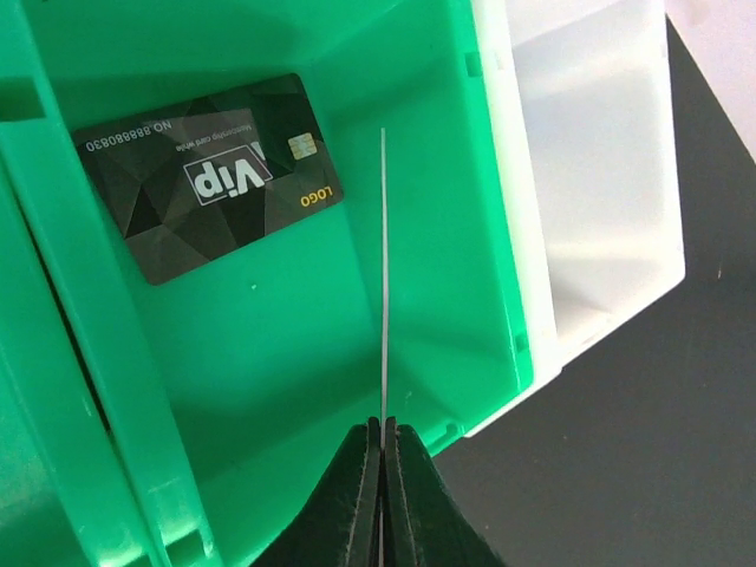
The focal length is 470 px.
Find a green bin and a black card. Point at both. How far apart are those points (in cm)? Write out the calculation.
Green bin: at (234, 371), depth ≈ 17.8 cm
Black card: at (195, 177), depth ≈ 16.4 cm
Gap in the image plane ≈ 7.2 cm
Depth gap = 17.8 - 16.4 = 1.4 cm
Distance = √(gap in the image plane² + depth gap²) = √(7.2² + 1.4²) = 7.3 cm
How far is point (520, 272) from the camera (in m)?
0.152
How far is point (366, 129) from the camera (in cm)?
17.5
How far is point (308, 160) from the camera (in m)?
0.189
